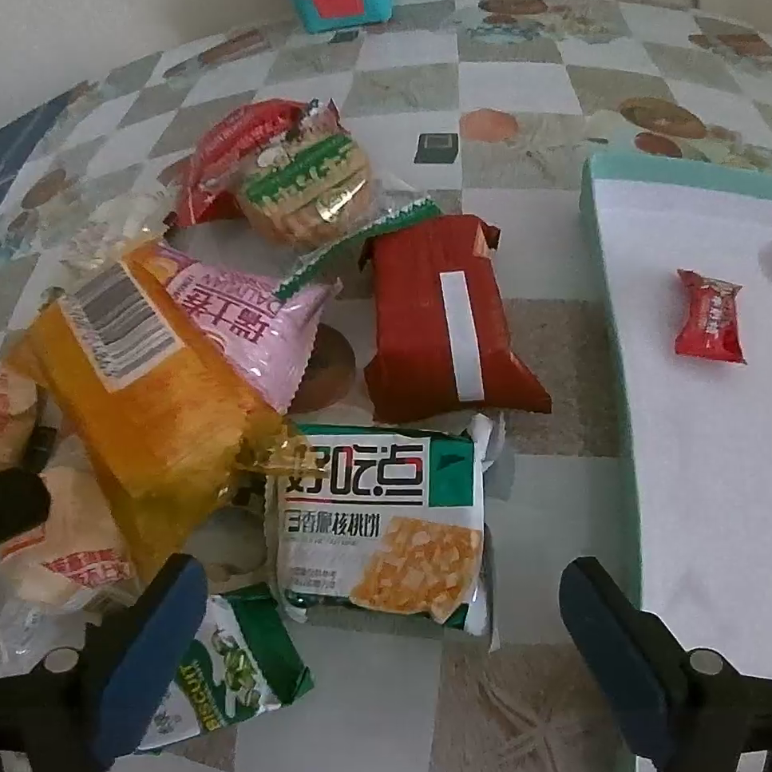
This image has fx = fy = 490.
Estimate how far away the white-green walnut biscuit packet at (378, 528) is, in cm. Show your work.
Physical size ≈ 5.0 cm
Endpoints: (377, 610), (381, 428)
Size in pixels = sqrt((381 - 377)^2 + (610 - 428)^2) = 182 px
Distance from the camera = focal length * physical size / size in pixels = 490 * 5.0 / 182 = 13.5 cm
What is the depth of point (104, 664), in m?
0.065
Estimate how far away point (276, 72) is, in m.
0.271
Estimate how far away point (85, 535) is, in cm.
12.8
